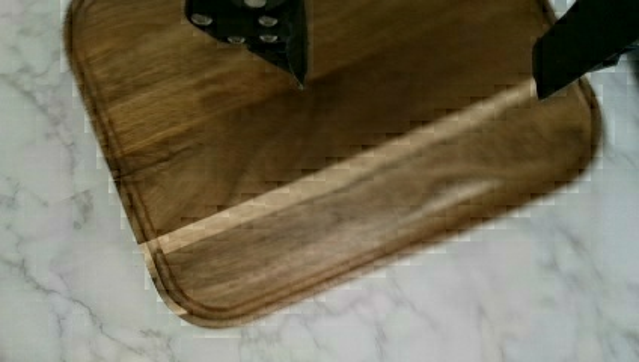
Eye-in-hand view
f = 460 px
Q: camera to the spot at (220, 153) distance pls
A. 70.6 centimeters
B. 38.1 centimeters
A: B
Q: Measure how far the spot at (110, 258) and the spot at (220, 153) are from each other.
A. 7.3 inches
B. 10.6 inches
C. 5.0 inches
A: C
